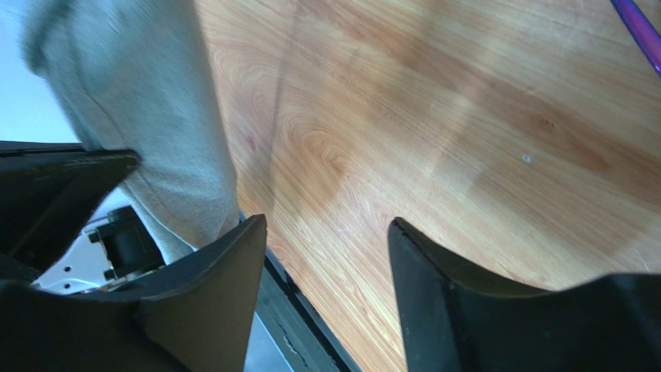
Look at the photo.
> Is the target, the cloth at (115, 52), left or right of where the fingers are?
It's left for the cloth at (115, 52).
> if the hand moves 3 cm straight ahead, does it still fall short of the cloth at (115, 52)
Yes or no?
Yes
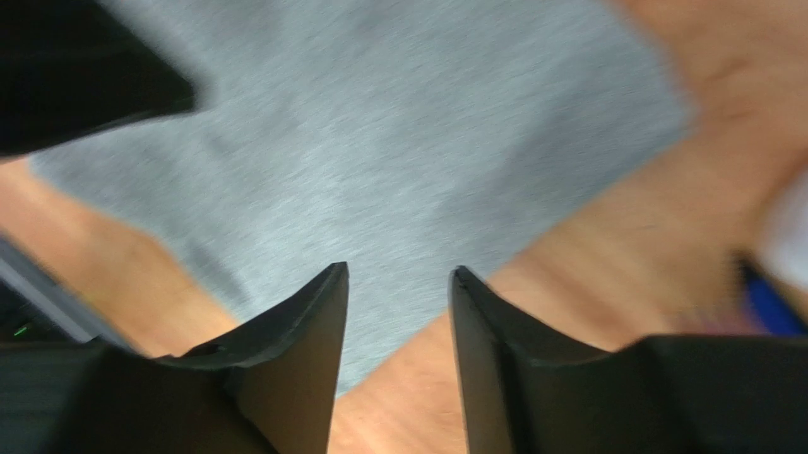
> if the hand moves 6 cm straight ahead, does it still fall short of the cloth at (416, 125)
Yes or no?
Yes
